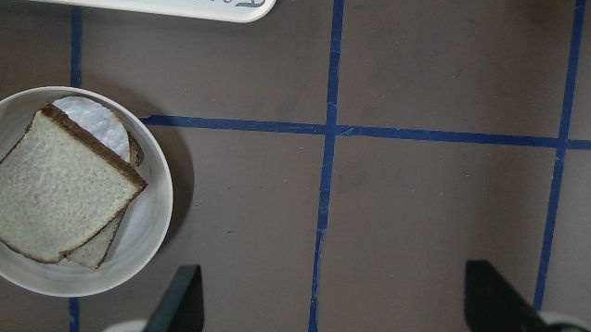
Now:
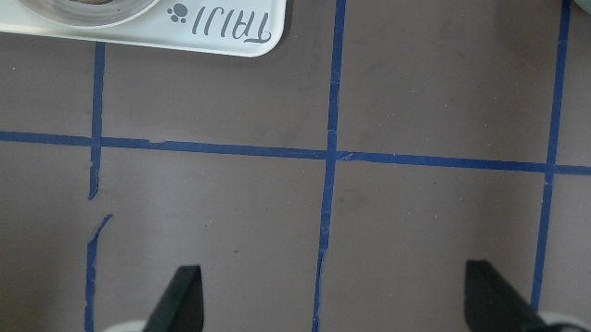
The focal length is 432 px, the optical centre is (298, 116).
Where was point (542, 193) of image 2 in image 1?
[552, 169]
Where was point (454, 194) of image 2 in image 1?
[460, 170]
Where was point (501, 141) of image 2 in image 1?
[511, 114]
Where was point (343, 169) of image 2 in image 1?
[343, 144]
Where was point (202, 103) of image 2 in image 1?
[191, 74]
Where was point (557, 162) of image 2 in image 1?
[569, 137]
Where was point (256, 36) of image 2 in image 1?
[249, 0]
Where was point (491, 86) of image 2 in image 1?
[502, 56]
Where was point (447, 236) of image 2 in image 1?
[452, 215]
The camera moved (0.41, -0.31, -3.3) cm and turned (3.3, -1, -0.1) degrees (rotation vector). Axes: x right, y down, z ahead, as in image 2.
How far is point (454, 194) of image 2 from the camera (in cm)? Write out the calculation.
Match in image 1: (460, 170)
Lens distortion: small
Without the rotation = (460, 170) rotated by (-3.3, 1, 0.1) degrees = (470, 196)
Shift in x = 470 - 454 = 16 px
Pixels from centre = 470 - 298 = 172 px
Depth = (focal length * move right - pixels from centre * move ahead) / shift = (432 * 0.41 - 172 * (-3.3)) / 16 = (177.12 - (-567.6)) / 16 = 744.72 / 16 = 46.5 cm
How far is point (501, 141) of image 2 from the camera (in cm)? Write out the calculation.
Match in image 1: (511, 114)
Lens distortion: small
Without the rotation = (511, 114) rotated by (-3.3, 1, 0.1) degrees = (521, 139)
Shift in x = 521 - 501 = 20 px
Pixels from centre = 521 - 298 = 223 px
Depth = (focal length * move right - pixels from centre * move ahead) / shift = (432 * 0.41 - 223 * (-3.3)) / 20 = (177.12 - (-735.9)) / 20 = 913.02 / 20 = 45.7 cm
